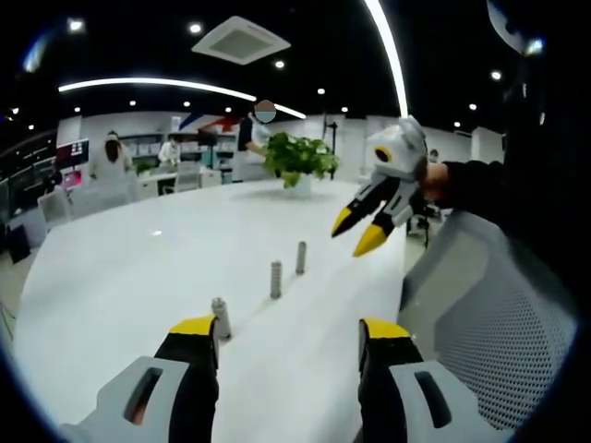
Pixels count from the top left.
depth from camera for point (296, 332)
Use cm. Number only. 21.5
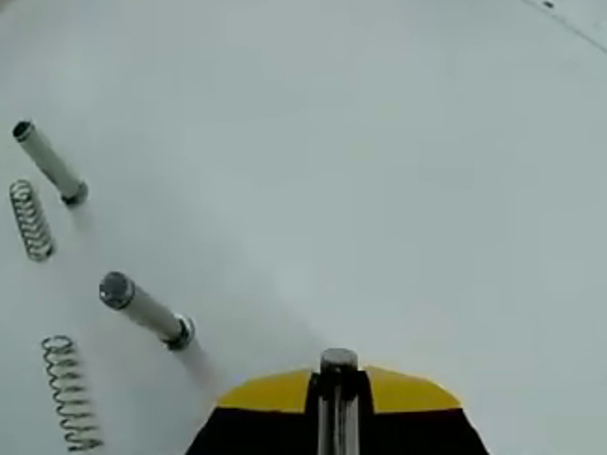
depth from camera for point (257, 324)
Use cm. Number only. 16.2
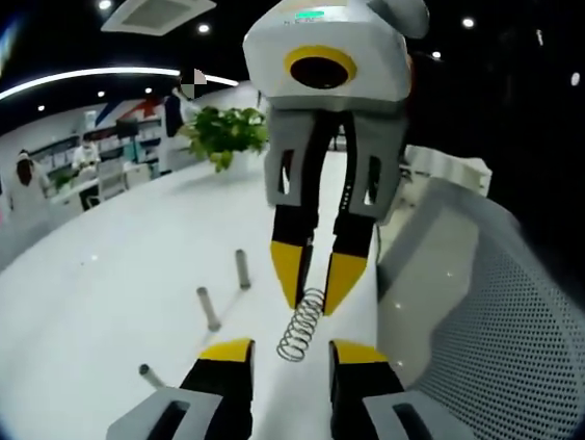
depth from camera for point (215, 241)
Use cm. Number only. 42.1
